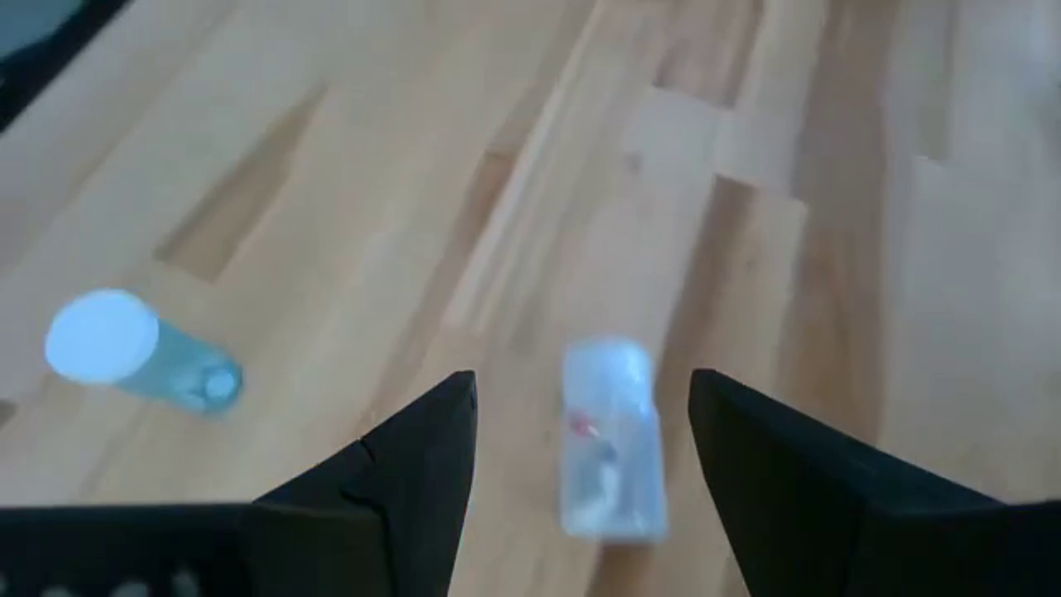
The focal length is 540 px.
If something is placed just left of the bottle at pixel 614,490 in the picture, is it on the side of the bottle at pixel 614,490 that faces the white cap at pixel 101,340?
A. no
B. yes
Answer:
B. yes
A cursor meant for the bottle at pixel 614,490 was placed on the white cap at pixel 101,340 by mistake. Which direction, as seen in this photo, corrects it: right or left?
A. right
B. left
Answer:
A. right
